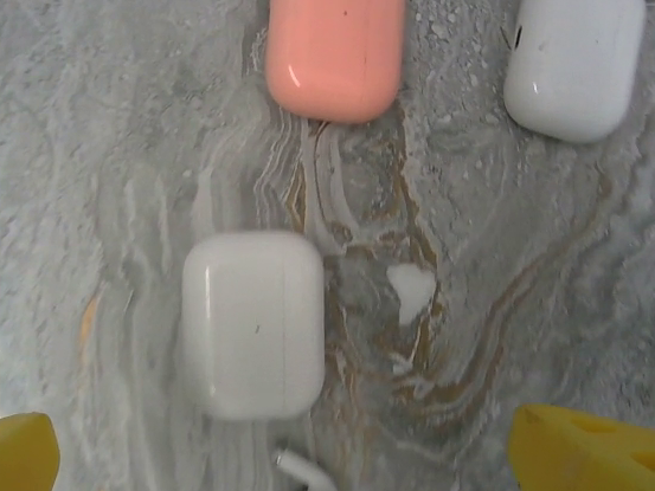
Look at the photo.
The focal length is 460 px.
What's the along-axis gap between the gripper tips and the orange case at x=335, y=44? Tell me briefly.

88 mm more.

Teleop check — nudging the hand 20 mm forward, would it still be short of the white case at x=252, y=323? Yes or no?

Yes

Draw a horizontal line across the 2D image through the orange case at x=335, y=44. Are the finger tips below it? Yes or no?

Yes.

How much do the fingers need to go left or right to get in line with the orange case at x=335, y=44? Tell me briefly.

About 17 mm right, I think.

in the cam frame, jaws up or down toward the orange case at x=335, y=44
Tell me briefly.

Go up.

